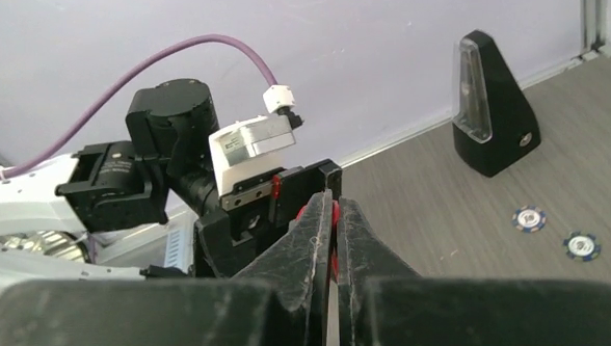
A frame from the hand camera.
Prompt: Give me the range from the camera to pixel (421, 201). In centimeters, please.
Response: 66.7 centimeters

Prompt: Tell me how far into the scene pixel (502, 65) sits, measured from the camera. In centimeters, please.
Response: 55.3 centimeters

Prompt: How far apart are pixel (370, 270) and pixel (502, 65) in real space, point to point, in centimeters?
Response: 54.9 centimeters

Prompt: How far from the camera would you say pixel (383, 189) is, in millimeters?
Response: 714 millimeters

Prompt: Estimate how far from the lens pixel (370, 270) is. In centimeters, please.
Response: 8.5 centimeters

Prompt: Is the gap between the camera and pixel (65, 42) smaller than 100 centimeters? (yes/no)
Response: Yes

